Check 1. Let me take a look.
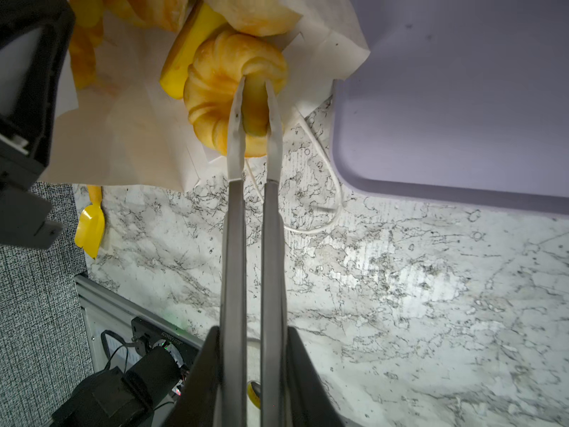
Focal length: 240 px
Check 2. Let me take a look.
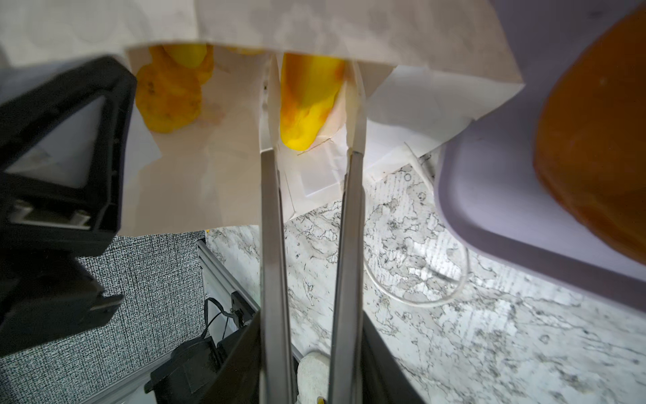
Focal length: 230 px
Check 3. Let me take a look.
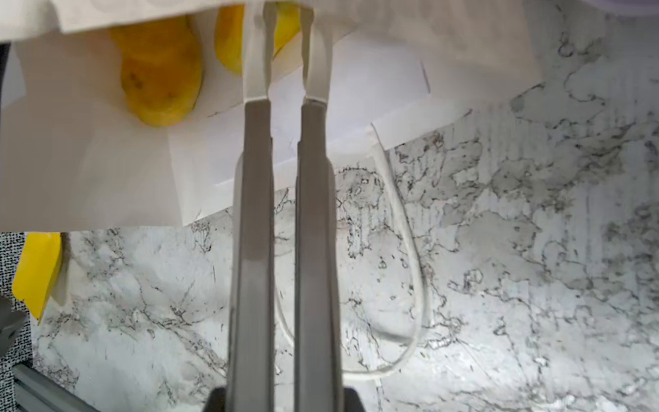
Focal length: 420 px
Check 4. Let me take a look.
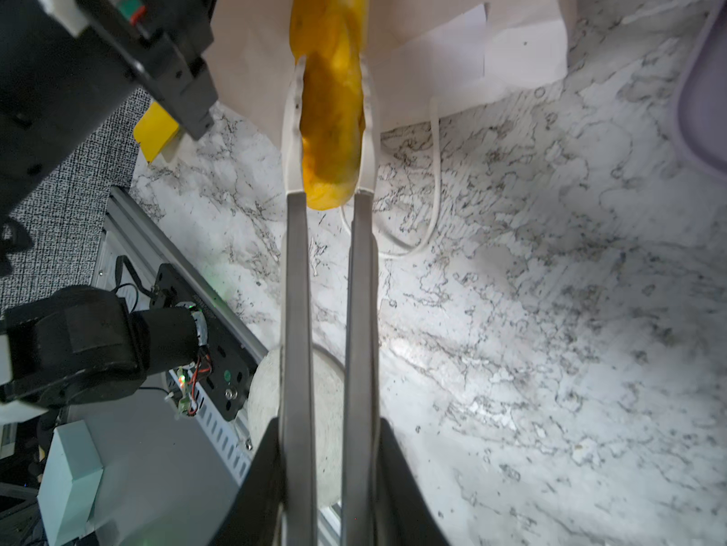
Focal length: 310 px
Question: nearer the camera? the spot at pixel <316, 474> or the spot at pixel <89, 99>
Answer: Going with the spot at pixel <316, 474>.

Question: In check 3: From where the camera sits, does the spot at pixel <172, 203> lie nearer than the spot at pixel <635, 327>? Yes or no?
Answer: no

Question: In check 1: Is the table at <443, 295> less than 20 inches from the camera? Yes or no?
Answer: yes

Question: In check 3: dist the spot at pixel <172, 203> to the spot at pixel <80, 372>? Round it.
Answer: About 9 inches apart.

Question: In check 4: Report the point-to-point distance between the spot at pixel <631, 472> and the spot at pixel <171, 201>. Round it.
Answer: Straight line: 18 inches.

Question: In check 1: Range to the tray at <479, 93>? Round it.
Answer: Looks like 6 inches.

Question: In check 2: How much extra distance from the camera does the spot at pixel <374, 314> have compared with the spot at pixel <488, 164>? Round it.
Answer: It's 3 inches deeper.

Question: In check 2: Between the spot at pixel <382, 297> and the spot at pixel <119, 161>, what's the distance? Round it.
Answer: About 8 inches.

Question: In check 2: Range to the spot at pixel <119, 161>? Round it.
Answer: Estimated at 4 inches.

